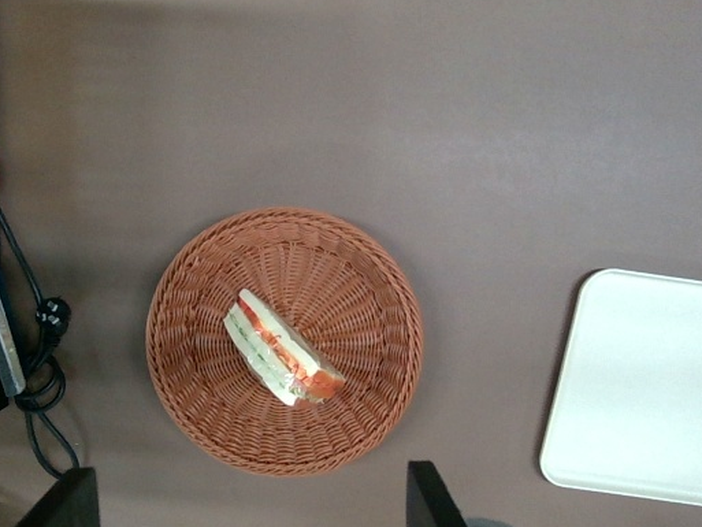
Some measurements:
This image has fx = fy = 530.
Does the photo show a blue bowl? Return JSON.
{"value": false}
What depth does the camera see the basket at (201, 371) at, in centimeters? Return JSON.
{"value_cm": 59.2}
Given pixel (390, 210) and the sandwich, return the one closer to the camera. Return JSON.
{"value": "sandwich"}
